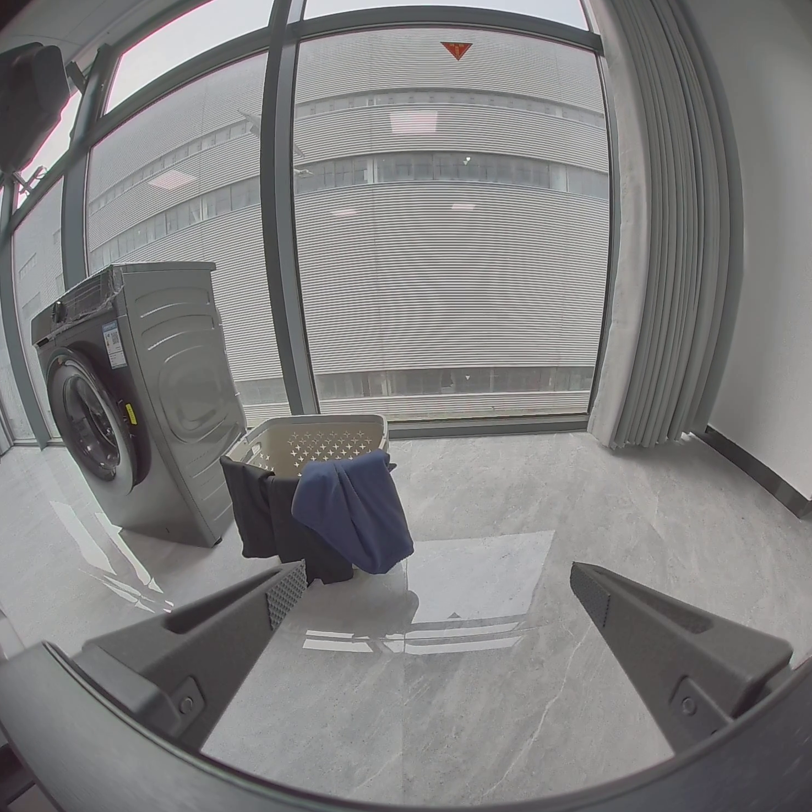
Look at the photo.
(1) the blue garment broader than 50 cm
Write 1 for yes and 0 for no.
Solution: 0
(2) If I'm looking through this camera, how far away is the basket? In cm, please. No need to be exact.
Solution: Approximately 79 cm.
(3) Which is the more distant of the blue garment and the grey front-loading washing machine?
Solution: The grey front-loading washing machine, I'd say.
